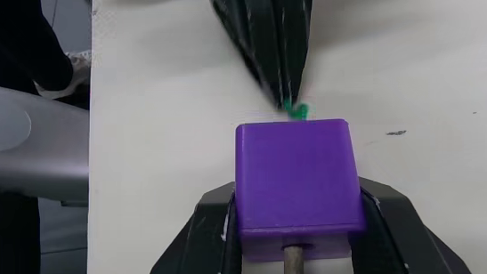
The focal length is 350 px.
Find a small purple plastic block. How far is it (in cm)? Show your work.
Location: (297, 187)
Endpoints: (236, 194), (359, 187)
Apparent span = √((359 − 236)² + (194 − 187)²) = 123 px
True span ≈ 2.9 cm
Distance = focal length × true span / apparent span = 350 × 2.9 / 123 = 8.3 cm
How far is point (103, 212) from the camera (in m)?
0.108
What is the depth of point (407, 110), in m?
0.114
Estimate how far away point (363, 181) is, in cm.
8.9
